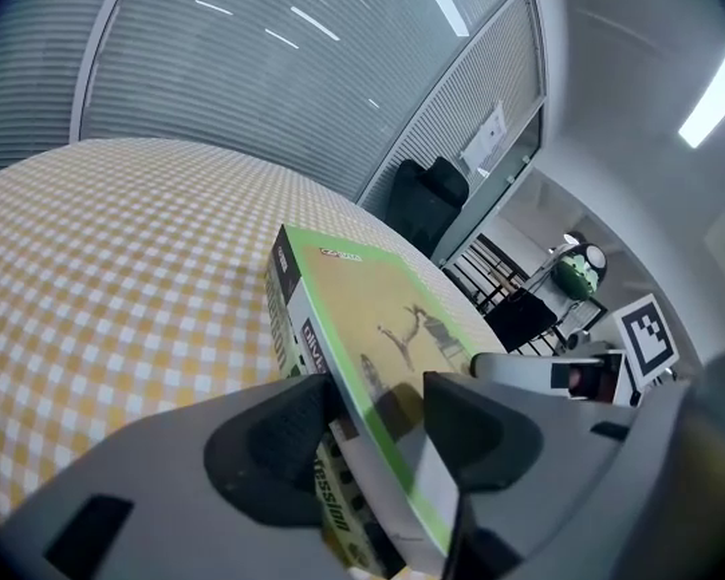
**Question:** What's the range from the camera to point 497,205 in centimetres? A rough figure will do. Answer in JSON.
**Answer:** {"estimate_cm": 210}

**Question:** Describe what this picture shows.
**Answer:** A gripper's two jaws are positioned around stacked books on a table with a yellow and white checkered cloth, in a room with blinds, chairs and ceiling lights.

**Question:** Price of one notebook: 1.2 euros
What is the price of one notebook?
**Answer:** One notebook costs 1.2 euros.

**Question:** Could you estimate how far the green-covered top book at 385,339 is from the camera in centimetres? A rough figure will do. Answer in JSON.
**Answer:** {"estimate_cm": 12}

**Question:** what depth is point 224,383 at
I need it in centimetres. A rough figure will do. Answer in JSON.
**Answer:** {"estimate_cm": 11}

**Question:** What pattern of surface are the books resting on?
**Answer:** The books are on a yellow and white checkered tablecloth.

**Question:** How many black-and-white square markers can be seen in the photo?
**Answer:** There is one black-and-white square marker.

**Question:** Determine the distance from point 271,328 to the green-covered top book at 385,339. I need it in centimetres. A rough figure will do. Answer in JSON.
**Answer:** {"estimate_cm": 10}

